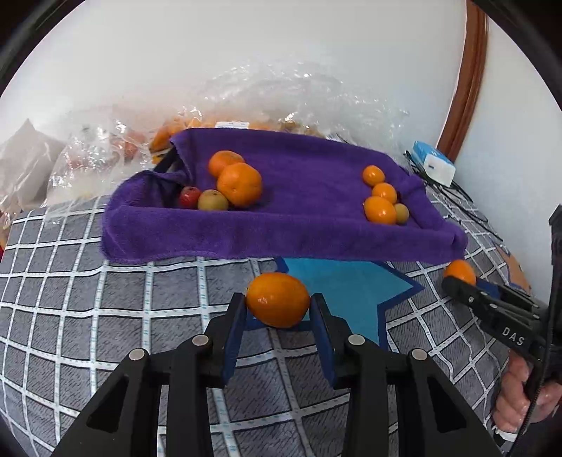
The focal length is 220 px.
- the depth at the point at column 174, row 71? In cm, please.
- I'd say 28.5 centimeters.
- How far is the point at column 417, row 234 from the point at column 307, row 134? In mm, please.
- It comes to 239 millimeters.
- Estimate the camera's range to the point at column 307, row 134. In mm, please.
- Looks like 319 millimeters.
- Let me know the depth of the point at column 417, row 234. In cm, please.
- I'd say 17.1 centimeters.
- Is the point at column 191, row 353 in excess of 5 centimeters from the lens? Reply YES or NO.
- YES
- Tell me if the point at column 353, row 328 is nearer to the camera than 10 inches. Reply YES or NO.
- YES
